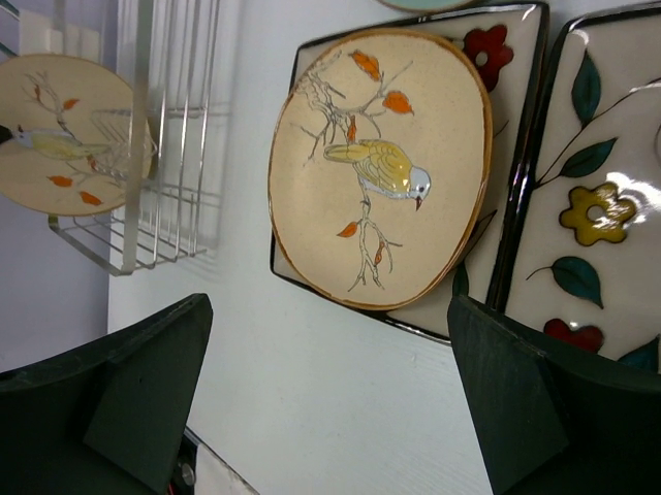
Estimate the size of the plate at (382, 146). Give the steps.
Real span ≈ 19.0 cm
Opposite edges: (352, 305), (405, 30)
Span in the image = √((405 - 352)² + (305 - 30)²) = 280 px
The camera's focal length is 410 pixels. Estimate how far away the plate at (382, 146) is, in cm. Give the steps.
Depth = focal length · real span / span in the image = 410 · 19.0 / 280 = 27.8 cm
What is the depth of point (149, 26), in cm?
37.1
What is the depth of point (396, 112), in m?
0.285
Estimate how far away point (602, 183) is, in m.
0.210
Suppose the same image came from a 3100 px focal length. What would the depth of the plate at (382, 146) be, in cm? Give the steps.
Depth = focal length · real span / span in the image = 3100 · 19.0 / 280 = 210.4 cm
